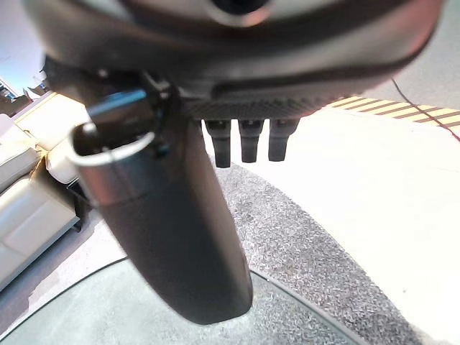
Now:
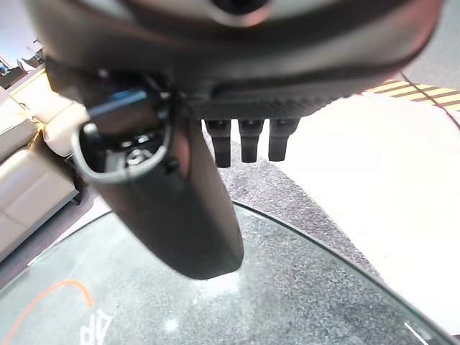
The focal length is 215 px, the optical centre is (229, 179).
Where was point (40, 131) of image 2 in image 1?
[43, 158]
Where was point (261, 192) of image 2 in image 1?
[267, 219]
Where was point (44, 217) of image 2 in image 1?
[43, 246]
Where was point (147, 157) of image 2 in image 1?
moved
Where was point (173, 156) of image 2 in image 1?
on the gripper
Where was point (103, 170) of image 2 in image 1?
on the gripper
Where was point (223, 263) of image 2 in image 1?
on the gripper
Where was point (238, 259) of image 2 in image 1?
on the gripper
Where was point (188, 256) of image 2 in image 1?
on the gripper
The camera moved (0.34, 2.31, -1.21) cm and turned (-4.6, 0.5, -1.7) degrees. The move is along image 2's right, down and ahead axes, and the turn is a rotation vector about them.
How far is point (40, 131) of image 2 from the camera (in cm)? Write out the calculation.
Same point in image 1: (43, 158)
Lens distortion: small
With the camera's turn undone = (43, 158) rotated by (4.6, -0.5, 1.7) degrees = (38, 134)
Parallax in y = 134 - 131 = 3 px, too small to triangulate
Depth by eye ≈ 107.8 cm
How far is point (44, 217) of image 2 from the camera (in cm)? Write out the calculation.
Same point in image 1: (43, 246)
Lens distortion: small
With the camera's turn undone = (43, 246) rotated by (4.6, -0.5, 1.7) degrees = (42, 222)
Parallax in y = 222 - 217 = 5 px, too small to triangulate
Depth by eye ≈ 100.3 cm
